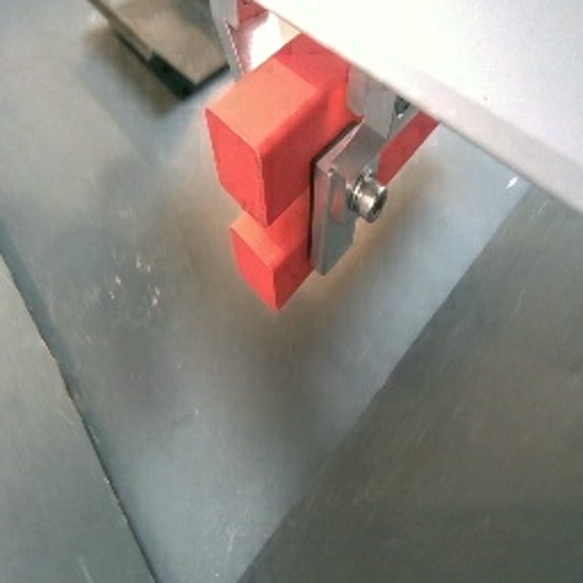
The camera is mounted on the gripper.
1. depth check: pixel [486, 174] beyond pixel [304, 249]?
Yes
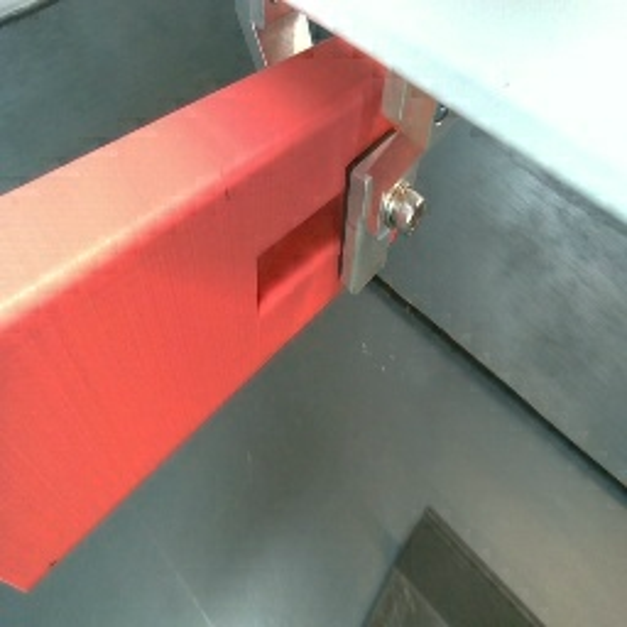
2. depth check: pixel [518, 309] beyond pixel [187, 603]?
Yes
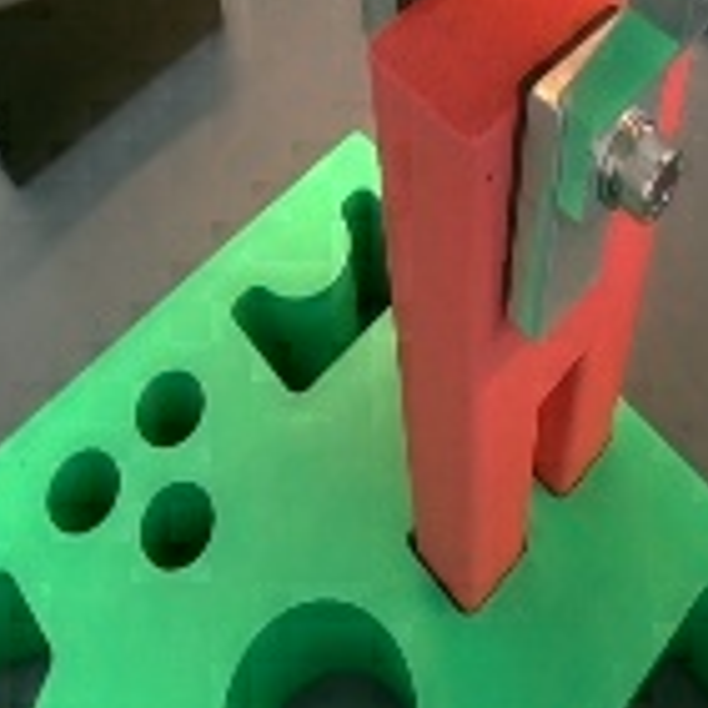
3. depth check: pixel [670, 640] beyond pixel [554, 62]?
Yes
